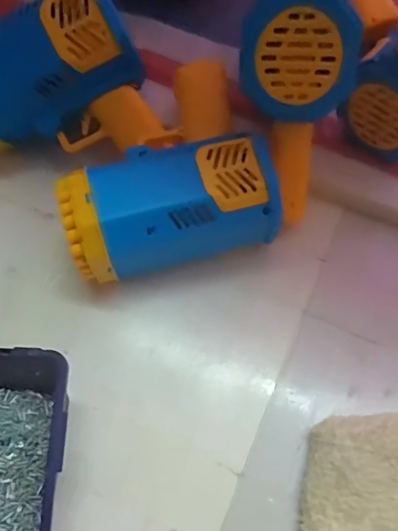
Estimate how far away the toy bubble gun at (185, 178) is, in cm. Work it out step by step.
Edge pixels: (55, 197), (267, 143)
Real size ~ 16.8 cm
Size in pixels = sqrt((267 - 55)**2 + (197 - 143)**2) = 219 px
Focal length ~ 490 px
Depth = focal length * real size / size in pixels = 490 * 16.8 / 219 = 37.6 cm
